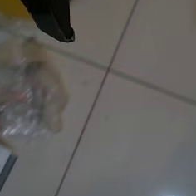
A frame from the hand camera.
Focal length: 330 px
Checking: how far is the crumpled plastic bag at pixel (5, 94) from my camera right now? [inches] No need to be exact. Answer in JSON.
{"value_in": 25}
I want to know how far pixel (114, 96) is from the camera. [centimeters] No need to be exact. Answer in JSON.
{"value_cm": 67}
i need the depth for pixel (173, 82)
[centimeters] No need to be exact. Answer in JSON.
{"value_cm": 63}
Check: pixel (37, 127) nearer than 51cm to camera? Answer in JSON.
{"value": false}
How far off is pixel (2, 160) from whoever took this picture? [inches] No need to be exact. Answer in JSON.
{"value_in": 26}
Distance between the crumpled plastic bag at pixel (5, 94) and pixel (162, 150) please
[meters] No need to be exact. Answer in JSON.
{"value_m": 0.32}
